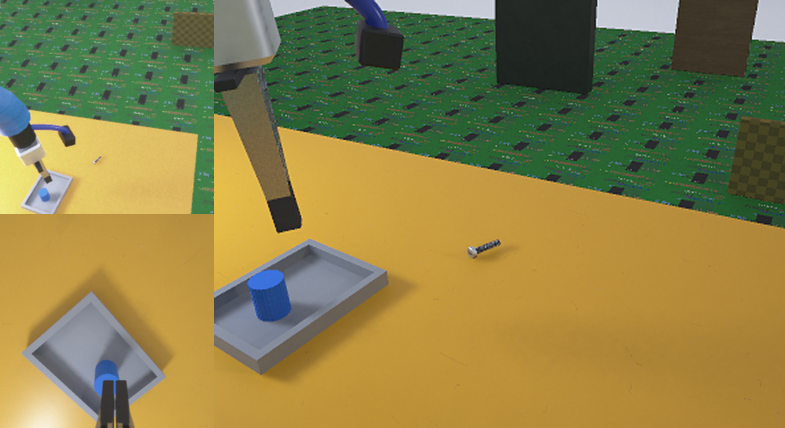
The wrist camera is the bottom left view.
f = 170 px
[request] How far from the camera would you say the cap near x=105, y=373 is? (in mm) A rough figure will do.
[reply] Roughly 174 mm
[request] Tell me the distance between the camera and the spot at x=17, y=334. (in mm) A rough figure will do.
[reply] Roughly 196 mm
[request] Depth of the tray near x=87, y=349 from the viewer? (in mm) A rough figure will do.
[reply] Roughly 199 mm
